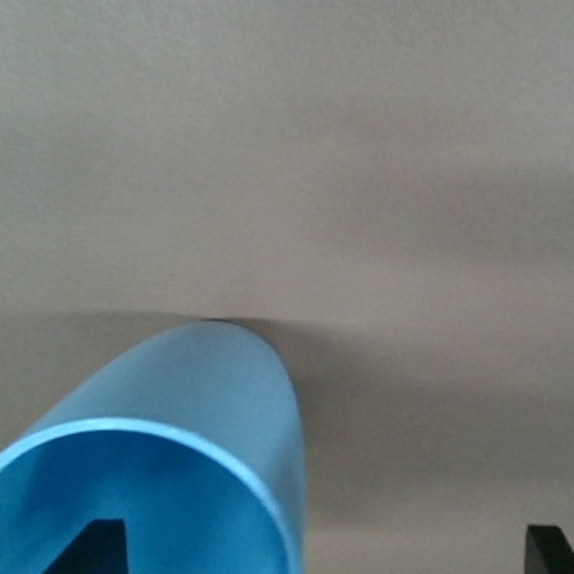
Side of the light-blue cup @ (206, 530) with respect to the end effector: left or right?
left

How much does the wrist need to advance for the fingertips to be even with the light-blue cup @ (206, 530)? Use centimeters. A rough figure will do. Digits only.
6

